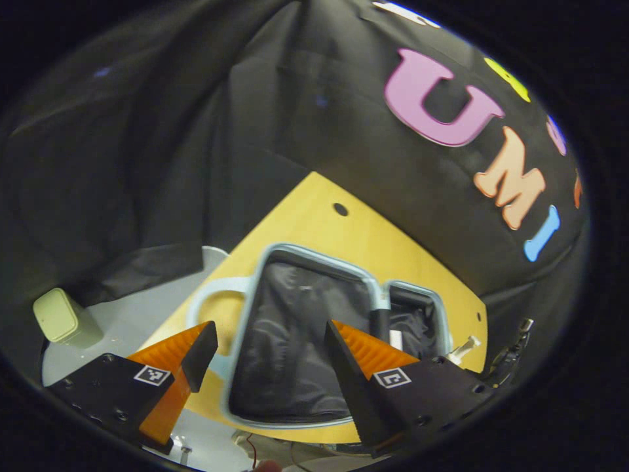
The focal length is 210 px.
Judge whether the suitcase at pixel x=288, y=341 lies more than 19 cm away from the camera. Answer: yes
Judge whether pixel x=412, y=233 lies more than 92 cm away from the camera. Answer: no
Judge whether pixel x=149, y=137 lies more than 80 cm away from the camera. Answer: no
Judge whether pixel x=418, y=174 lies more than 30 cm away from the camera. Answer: yes
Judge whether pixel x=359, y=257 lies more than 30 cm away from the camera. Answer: yes
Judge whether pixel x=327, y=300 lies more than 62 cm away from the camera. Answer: no
